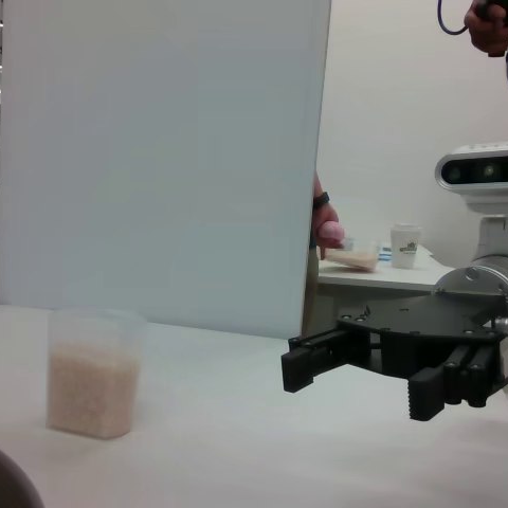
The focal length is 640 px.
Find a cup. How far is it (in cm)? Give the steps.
Position in the image: (95, 344)
Endpoints: (48, 371), (137, 376)
Size in pixels = sqrt((137 - 48)^2 + (376 - 371)^2) = 89 px
Actual size ≈ 6.2 cm
Distance = focal length * actual size / size in pixels = 640 * 6.2 / 89 = 44.6 cm
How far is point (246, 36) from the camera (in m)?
0.722
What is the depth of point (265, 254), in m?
0.747
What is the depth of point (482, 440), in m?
0.480
